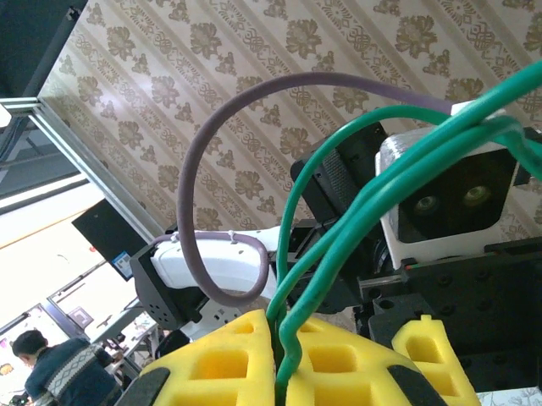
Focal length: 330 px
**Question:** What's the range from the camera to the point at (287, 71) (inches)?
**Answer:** 24.9 in

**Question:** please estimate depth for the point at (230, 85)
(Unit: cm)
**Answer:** 67.0 cm

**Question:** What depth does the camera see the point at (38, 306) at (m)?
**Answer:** 3.280 m

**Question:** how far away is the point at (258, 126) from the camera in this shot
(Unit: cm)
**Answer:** 68.5 cm

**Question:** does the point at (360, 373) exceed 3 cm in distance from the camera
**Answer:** yep

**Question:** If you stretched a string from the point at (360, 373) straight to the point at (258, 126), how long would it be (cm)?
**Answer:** 65.5 cm

